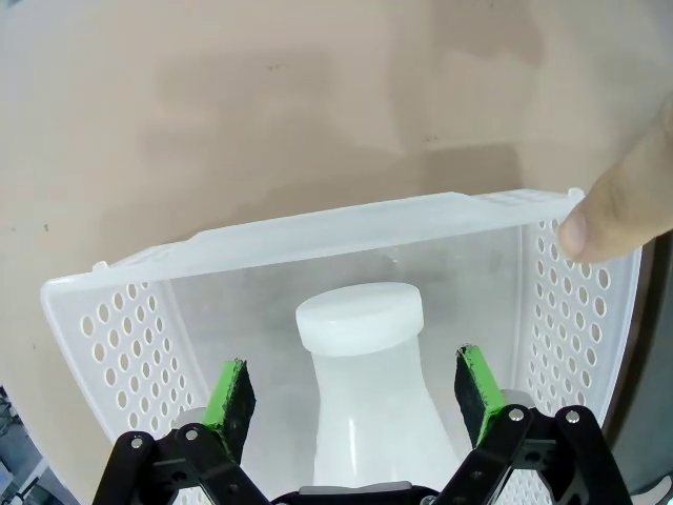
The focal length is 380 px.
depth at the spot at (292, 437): 21cm.
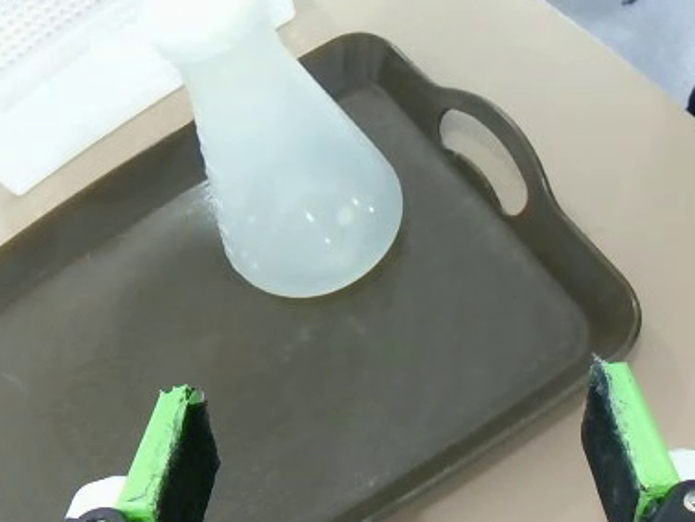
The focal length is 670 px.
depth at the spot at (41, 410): 38cm.
